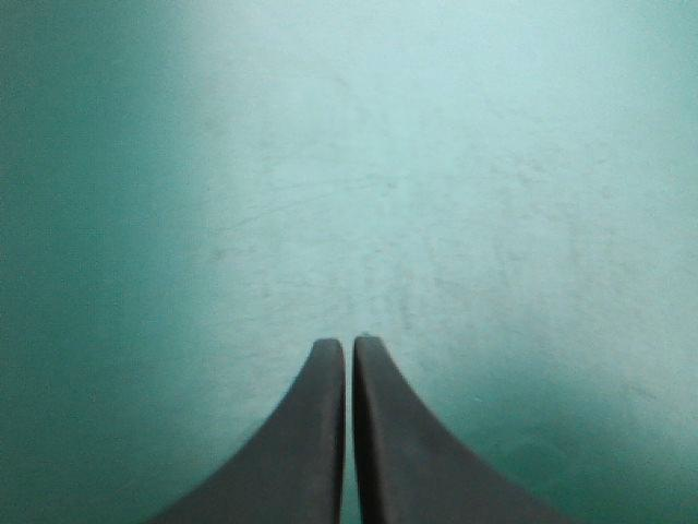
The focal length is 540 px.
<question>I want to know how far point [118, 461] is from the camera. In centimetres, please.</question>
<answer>24.8 centimetres</answer>
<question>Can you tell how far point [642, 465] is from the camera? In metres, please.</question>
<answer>0.295 metres</answer>
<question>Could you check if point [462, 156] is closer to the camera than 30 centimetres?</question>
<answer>no</answer>
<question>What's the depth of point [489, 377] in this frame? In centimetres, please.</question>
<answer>29.9 centimetres</answer>
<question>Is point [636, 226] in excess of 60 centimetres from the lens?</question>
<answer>no</answer>
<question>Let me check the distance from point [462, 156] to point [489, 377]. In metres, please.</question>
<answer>0.145 metres</answer>
